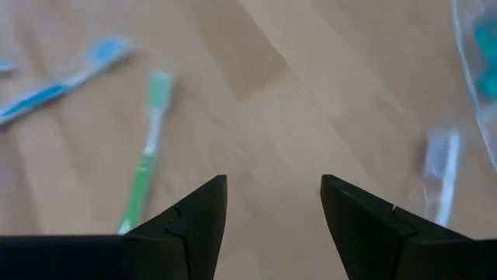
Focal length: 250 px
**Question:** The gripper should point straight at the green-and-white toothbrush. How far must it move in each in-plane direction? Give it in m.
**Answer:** About 0.086 m left and 0.029 m up.

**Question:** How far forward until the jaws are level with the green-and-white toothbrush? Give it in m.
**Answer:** 0.120 m from the fingertips.

